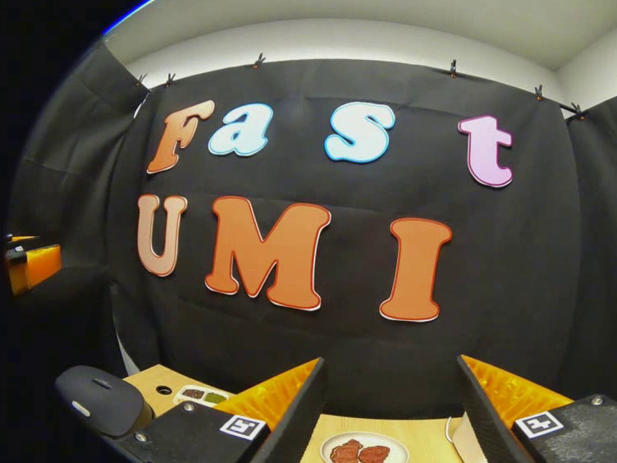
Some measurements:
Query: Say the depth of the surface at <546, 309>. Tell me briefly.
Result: The surface at <546, 309> has a depth from the camera of 0.517 m.
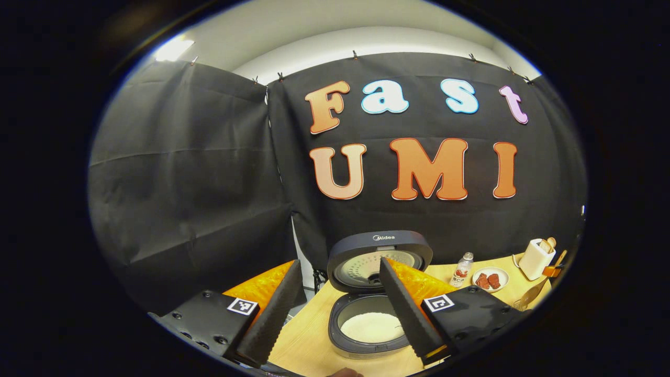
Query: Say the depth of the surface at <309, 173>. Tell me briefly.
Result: The surface at <309, 173> has a depth from the camera of 1.062 m.
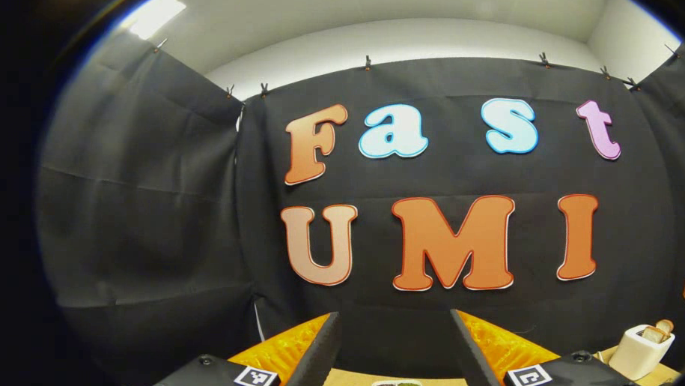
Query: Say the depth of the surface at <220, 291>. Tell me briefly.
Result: The surface at <220, 291> has a depth from the camera of 0.810 m.
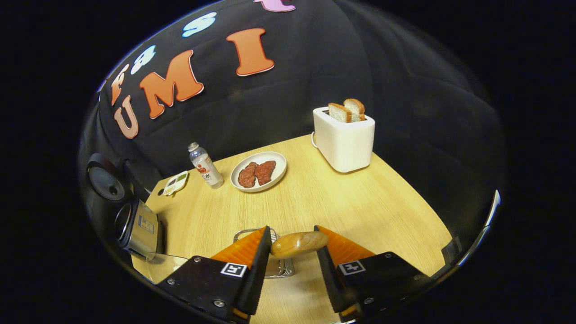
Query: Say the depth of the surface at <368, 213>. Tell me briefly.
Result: The surface at <368, 213> has a depth from the camera of 0.270 m.
